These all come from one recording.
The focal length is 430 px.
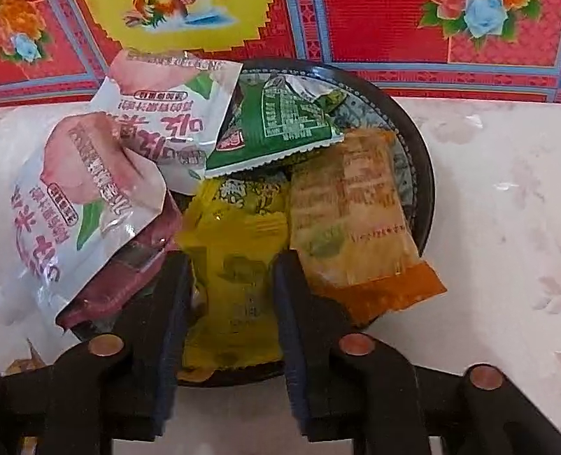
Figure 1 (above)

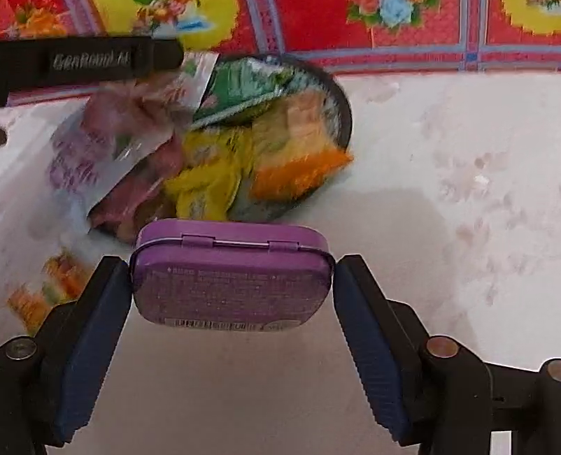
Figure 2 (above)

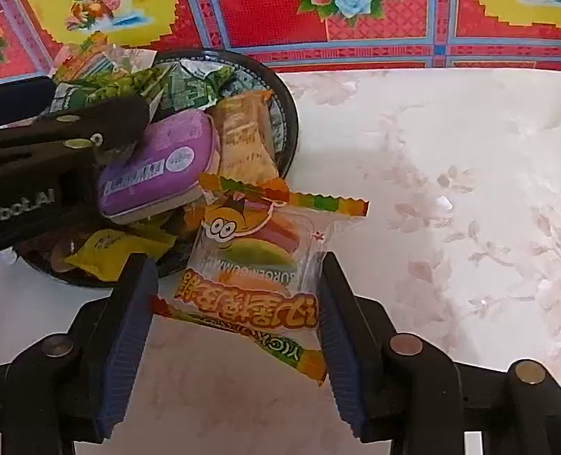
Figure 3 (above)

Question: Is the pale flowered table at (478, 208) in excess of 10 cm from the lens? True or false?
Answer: true

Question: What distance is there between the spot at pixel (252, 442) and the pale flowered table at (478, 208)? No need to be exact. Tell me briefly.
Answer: Just about 14 cm.

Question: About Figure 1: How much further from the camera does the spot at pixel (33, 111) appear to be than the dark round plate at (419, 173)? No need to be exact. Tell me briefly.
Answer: It's 10 cm deeper.

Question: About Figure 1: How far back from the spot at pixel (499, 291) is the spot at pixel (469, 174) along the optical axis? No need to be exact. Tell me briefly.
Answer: The gap is 3 cm.

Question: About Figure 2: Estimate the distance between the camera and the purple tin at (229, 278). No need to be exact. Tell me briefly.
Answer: I'd estimate 11 cm.

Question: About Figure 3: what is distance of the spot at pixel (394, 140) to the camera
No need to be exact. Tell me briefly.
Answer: I'd say 22 cm.

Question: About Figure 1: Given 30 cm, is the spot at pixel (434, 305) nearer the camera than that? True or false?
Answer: true

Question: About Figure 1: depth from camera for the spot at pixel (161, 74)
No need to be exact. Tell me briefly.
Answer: The depth is 20 cm.

